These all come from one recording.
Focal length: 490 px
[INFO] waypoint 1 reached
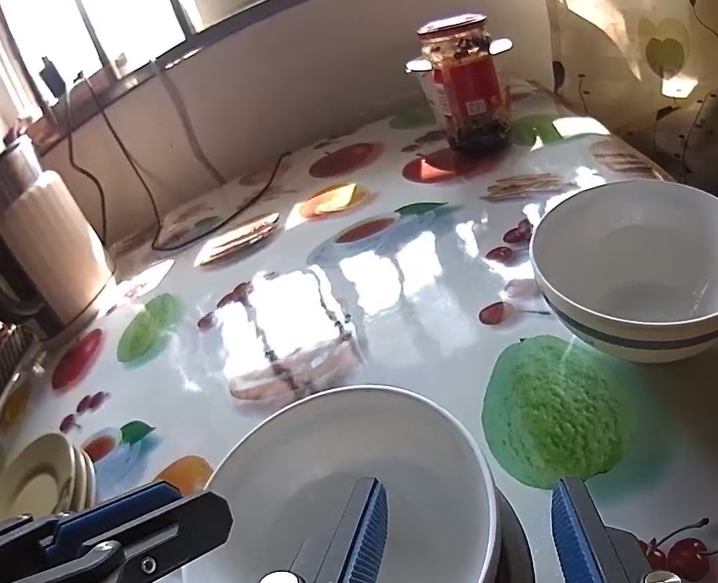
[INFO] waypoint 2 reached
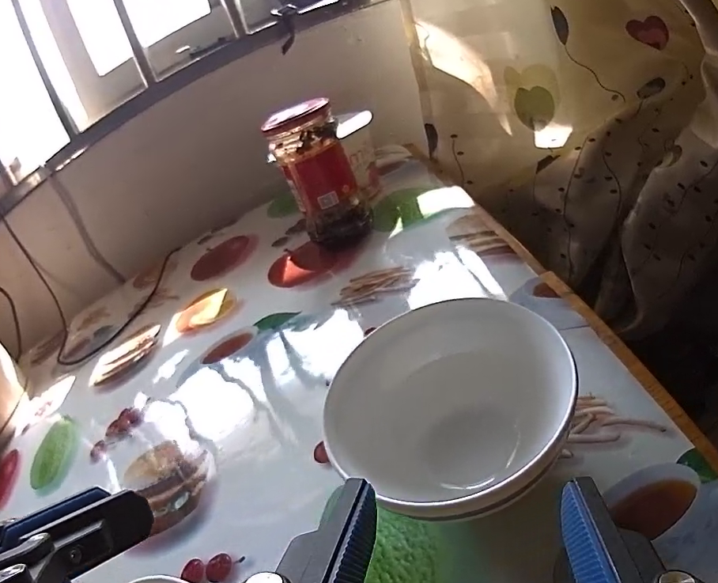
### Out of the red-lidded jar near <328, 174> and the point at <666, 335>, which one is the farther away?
point at <666, 335>

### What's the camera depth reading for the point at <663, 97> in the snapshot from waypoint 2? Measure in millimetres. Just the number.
424

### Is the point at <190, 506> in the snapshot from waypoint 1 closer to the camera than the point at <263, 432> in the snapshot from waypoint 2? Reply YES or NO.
YES.

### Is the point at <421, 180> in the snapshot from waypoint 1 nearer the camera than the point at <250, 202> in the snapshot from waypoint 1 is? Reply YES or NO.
YES.

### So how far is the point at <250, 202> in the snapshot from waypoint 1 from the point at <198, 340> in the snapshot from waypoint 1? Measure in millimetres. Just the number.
244

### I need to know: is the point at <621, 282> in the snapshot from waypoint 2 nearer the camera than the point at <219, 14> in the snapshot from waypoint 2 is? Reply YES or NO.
YES.

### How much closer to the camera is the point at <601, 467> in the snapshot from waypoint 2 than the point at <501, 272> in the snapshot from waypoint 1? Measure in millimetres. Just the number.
109

